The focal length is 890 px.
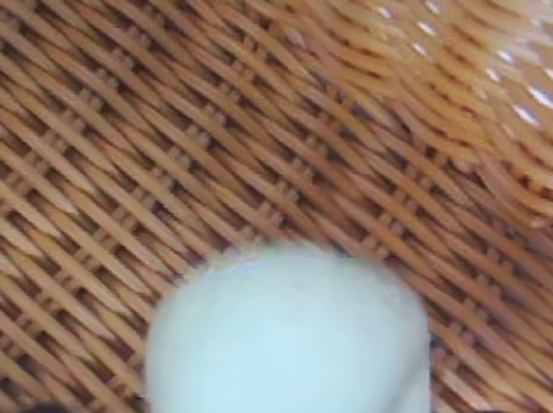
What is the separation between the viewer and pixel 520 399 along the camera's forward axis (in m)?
0.160

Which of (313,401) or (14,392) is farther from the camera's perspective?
(14,392)

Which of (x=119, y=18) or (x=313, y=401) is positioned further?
(x=119, y=18)

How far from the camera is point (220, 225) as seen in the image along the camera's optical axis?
0.167 meters

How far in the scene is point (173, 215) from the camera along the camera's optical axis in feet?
0.557

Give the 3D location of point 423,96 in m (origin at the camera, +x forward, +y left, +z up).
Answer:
(0.165, -0.027, 0.020)

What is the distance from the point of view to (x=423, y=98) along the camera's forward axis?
6.50 inches

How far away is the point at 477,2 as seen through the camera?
0.455ft

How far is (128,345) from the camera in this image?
16.2cm

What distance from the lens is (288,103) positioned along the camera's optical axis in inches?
6.83

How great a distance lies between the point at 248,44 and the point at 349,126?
0.026 meters

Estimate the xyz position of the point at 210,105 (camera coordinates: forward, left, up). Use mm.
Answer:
(174, 13, 20)

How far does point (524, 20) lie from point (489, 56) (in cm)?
1.2

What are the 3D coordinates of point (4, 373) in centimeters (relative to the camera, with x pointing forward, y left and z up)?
(16.1, 4.9, -3.0)

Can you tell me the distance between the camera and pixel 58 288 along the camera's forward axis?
16.5 centimetres

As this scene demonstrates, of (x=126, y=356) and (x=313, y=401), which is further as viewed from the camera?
(x=126, y=356)

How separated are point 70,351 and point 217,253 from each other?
3.2cm

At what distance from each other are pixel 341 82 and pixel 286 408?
0.239 ft

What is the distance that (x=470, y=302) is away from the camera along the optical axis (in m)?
0.164

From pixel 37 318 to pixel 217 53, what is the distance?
0.062m

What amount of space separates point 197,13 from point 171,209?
4.0 centimetres
